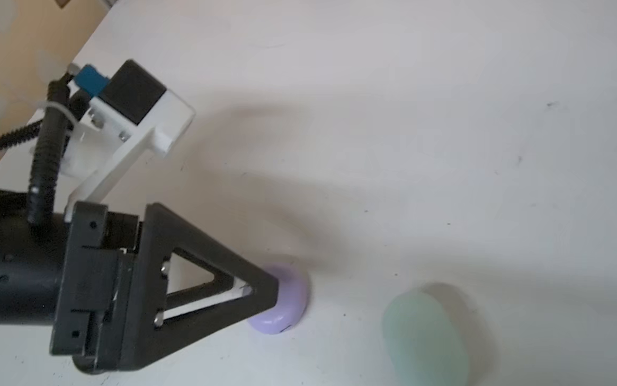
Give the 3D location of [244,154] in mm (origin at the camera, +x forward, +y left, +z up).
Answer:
(361, 63, 35)

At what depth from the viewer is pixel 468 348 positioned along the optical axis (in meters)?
0.209

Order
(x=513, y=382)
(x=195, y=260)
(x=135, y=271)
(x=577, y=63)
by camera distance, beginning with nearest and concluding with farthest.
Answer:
1. (x=135, y=271)
2. (x=195, y=260)
3. (x=513, y=382)
4. (x=577, y=63)

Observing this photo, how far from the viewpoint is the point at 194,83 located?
458mm

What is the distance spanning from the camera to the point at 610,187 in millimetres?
228

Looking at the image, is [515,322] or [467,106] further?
[467,106]

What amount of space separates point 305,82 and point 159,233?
26.8cm

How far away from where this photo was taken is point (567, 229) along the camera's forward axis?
0.735 ft

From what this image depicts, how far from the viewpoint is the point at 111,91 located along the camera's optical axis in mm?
198

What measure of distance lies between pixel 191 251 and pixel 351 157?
0.182 metres

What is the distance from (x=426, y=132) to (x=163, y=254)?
22.8cm

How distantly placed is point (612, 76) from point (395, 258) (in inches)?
8.02

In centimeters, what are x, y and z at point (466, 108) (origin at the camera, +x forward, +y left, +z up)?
(29.9, -13.1, 6.4)

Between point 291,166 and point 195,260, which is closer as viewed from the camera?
point 195,260

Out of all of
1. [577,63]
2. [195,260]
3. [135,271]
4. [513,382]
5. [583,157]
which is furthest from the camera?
[577,63]

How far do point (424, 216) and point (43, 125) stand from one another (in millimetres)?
234

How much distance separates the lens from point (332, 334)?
0.791 ft

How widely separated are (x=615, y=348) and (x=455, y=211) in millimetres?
113

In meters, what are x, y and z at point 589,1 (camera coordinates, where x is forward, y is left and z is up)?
(0.311, -0.237, 0.150)

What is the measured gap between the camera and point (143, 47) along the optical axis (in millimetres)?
555

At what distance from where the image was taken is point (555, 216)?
23.0 centimetres

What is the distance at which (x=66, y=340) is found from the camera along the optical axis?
14.6 centimetres

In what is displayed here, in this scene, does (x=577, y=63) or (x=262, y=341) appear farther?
(x=577, y=63)
